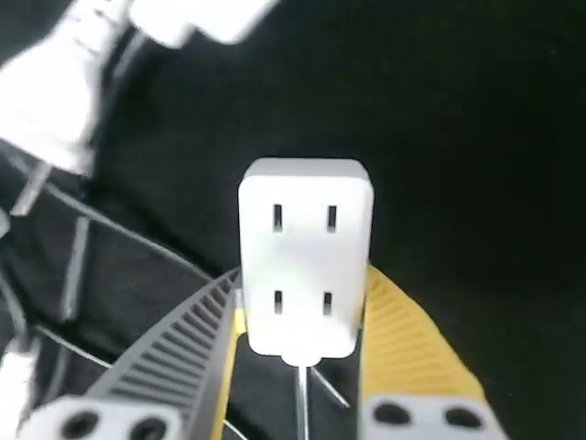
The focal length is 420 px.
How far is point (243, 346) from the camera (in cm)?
14.0
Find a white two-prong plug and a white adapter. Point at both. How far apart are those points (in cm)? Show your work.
White two-prong plug: pixel (51, 82), depth ≈ 9.6 cm
White adapter: pixel (304, 208), depth ≈ 9.7 cm
Offset across the image ≈ 6.5 cm
Depth offset = 9.7 - 9.6 = 0.1 cm
Distance = √(offset across the image² + depth offset²) = √(6.5² + 0.1²) = 6.5 cm
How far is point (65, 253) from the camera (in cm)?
12.6
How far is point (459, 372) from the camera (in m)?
0.085
